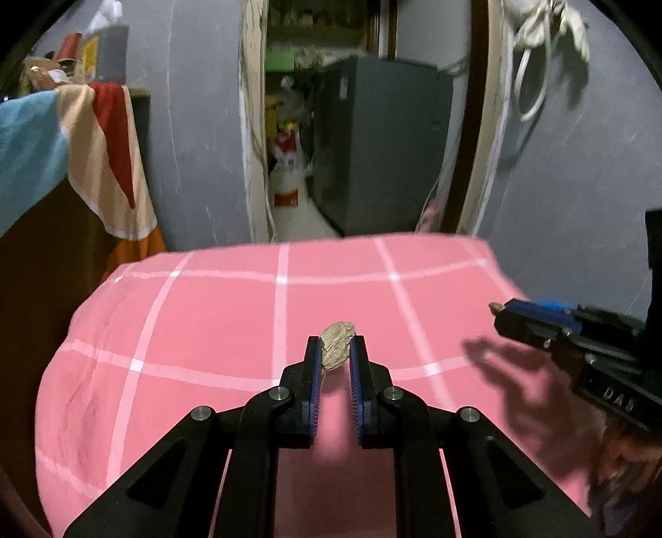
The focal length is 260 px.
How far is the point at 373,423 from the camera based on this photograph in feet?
0.224

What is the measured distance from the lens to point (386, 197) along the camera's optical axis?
107.5 cm

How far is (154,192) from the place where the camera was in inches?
18.06

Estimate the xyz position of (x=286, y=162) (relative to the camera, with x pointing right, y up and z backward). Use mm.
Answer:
(-267, 669, -1337)

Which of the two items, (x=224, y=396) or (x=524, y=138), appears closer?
(x=224, y=396)

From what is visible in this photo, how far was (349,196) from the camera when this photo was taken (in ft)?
3.350

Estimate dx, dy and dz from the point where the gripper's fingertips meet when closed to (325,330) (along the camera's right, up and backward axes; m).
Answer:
(-0.003, 0.009, 0.005)

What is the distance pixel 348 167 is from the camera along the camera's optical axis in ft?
3.134

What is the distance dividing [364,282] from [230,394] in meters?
0.149

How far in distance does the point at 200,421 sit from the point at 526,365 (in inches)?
8.40

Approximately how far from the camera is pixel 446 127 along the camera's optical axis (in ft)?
3.041

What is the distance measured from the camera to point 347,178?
0.988m

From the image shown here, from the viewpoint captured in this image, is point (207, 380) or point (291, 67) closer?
point (207, 380)

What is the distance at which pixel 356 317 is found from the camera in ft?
0.654

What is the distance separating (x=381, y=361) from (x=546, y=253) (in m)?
0.807

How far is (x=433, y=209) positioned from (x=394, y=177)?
249 mm

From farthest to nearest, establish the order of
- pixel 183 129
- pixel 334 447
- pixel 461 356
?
pixel 183 129
pixel 461 356
pixel 334 447

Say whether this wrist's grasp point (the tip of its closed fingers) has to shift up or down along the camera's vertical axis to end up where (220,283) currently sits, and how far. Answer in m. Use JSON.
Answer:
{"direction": "up", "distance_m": 0.031}

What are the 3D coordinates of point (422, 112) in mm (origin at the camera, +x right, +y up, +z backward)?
(381, 701, -857)

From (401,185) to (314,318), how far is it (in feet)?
3.359

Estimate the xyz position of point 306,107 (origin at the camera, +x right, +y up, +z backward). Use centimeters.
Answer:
(-14.9, 97.6, -120.4)

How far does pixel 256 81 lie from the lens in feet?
1.311

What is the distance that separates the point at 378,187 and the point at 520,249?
63.3 cm

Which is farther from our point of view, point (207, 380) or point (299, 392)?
point (207, 380)

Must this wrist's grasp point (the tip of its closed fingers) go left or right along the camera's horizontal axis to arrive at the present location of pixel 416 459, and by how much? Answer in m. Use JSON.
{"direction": "right", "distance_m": 0.021}

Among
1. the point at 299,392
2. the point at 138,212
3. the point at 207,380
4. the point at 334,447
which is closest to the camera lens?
the point at 299,392

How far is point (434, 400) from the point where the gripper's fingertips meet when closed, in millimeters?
80
